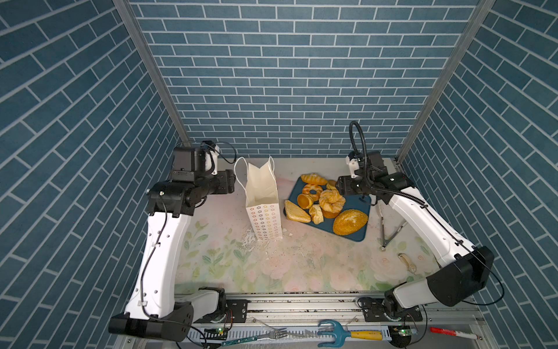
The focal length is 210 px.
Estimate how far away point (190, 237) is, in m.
0.940
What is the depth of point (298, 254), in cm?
88.5
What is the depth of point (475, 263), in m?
0.413
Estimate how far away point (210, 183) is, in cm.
55.0
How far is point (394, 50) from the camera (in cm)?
84.3
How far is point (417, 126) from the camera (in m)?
1.097
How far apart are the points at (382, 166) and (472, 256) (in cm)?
27.9
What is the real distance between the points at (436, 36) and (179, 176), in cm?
101.8
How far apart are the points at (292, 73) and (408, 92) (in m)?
0.537
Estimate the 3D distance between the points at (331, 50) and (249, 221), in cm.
73.2
